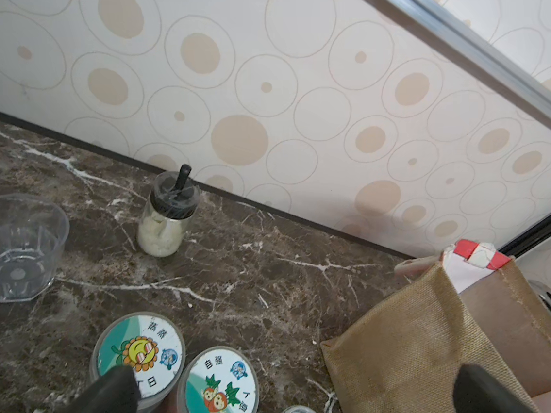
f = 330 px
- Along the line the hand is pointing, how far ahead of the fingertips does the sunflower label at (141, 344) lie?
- Approx. 164 mm
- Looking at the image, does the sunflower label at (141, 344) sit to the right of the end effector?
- No
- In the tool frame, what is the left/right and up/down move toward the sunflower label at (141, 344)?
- Left by 151 mm, down by 176 mm
